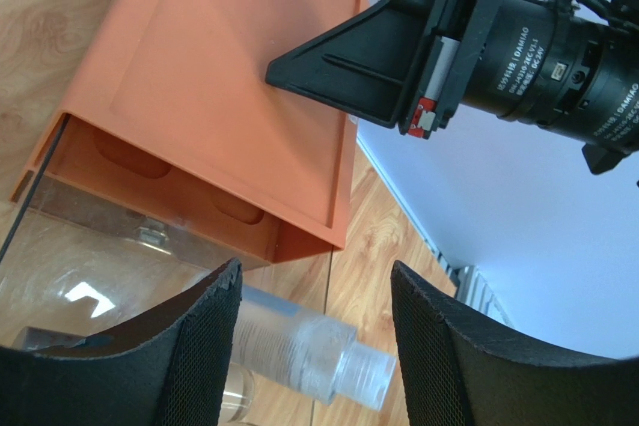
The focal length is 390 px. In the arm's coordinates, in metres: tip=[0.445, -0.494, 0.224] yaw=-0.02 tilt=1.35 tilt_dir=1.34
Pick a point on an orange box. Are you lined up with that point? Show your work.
Orange box: at (206, 149)
Going straight down, the gripper lands at: (137, 321)
Offset right in the image ≈ -0.028 m, ignoring height (the point only appears right of the landing spot because of the viewpoint)
Offset up in the image ≈ 0.066 m
Image right, in the arm's axes = (cos(yaw), sin(yaw)) = (cos(-0.02), sin(-0.02)) = (1.000, -0.020)
Image up, in the arm's axes = (-sin(yaw), cos(yaw)) = (0.020, 1.000)
Move = offset right × image right + offset up × image up = -0.028 × (1.000, -0.020) + 0.066 × (0.020, 1.000) = (-0.027, 0.067) m
New position = tip + move = (0.445, -0.494) + (-0.027, 0.067) = (0.418, -0.427) m
Length of the move = √((-0.027)² + 0.067²) = 0.072 m
Lined up (within 0.02 m)? 0.072 ≥ 0.02, so no
